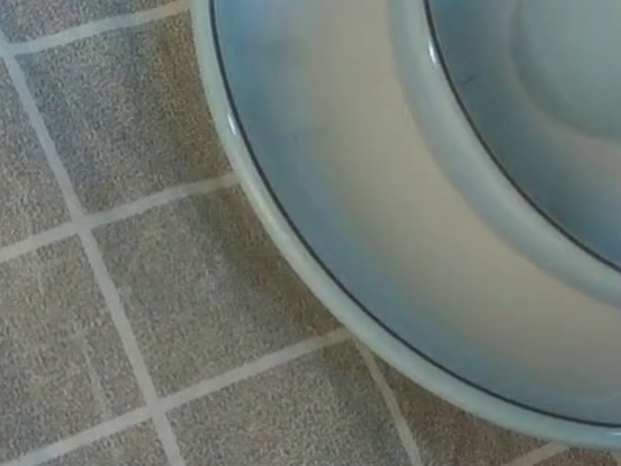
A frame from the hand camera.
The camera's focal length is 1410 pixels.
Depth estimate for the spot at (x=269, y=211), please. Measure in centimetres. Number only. 27.6
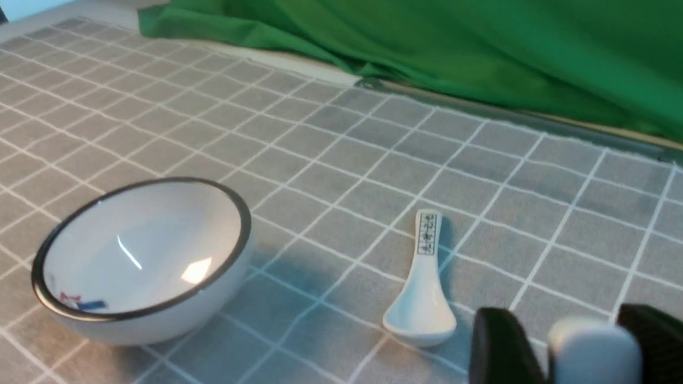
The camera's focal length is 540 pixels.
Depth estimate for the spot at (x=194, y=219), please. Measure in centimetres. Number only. 33.0
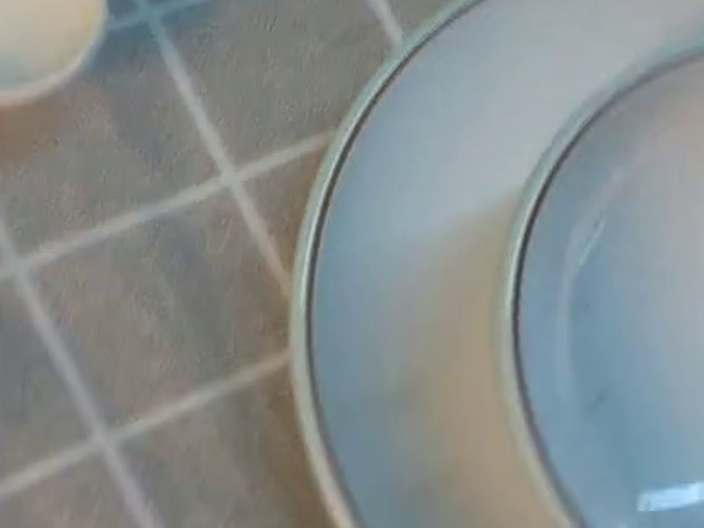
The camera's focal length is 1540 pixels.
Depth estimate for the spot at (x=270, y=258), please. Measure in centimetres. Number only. 31.5
